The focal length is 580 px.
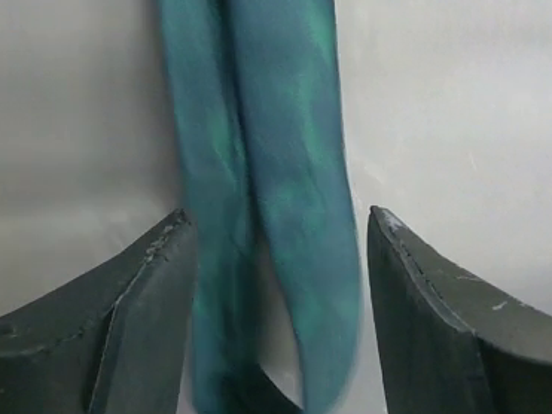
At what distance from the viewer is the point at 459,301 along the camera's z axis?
0.293 ft

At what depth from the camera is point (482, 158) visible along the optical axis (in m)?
0.205

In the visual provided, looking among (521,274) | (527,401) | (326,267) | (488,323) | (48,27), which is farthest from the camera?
(521,274)

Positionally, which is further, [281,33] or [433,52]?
[433,52]

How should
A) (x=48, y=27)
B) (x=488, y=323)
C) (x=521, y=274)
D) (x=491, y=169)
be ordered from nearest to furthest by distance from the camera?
(x=488, y=323), (x=48, y=27), (x=491, y=169), (x=521, y=274)

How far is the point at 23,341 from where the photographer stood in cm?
7.1

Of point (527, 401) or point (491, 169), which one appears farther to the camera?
point (491, 169)

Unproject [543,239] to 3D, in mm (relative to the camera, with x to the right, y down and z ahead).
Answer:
(104, 12, 226)

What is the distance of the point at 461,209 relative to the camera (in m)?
0.211

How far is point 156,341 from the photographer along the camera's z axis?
0.109 m

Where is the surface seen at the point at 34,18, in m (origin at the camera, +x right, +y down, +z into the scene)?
(-0.065, -0.050, 0.151)

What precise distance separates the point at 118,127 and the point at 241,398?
0.321 feet

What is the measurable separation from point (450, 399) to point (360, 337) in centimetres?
14.5

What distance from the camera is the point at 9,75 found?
0.155m

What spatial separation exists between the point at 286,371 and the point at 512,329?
14.4 cm

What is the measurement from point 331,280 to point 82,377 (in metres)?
0.121

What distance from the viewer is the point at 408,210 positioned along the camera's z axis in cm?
20.5

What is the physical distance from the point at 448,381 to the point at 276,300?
121mm

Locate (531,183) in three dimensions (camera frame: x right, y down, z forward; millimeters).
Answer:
(95, -9, 214)

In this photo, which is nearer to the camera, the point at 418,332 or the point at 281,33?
the point at 418,332

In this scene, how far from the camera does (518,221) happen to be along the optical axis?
0.219 meters

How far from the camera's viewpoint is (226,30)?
0.522 feet

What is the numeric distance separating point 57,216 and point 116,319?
10.0 centimetres
